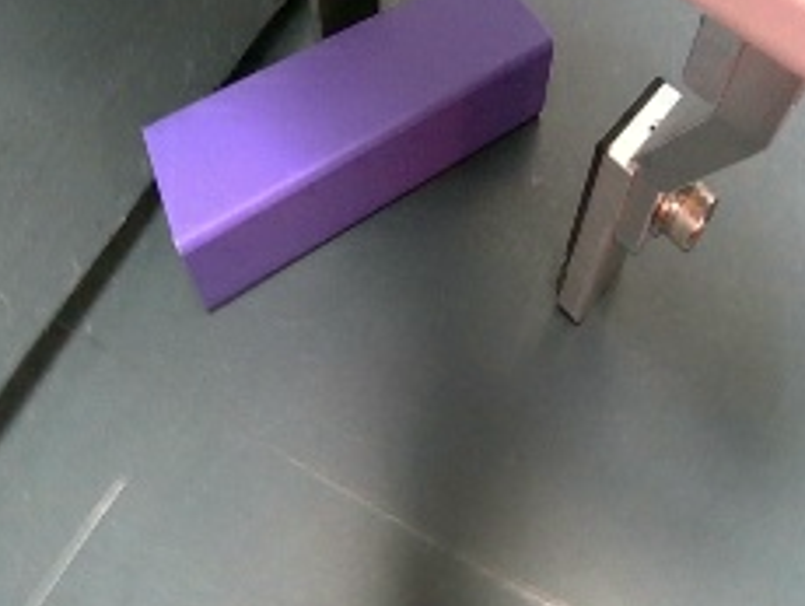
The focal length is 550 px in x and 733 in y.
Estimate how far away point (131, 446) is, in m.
0.117
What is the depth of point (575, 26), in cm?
17.6
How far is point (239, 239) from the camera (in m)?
0.122
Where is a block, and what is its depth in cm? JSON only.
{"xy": [253, 176], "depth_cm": 12.3}
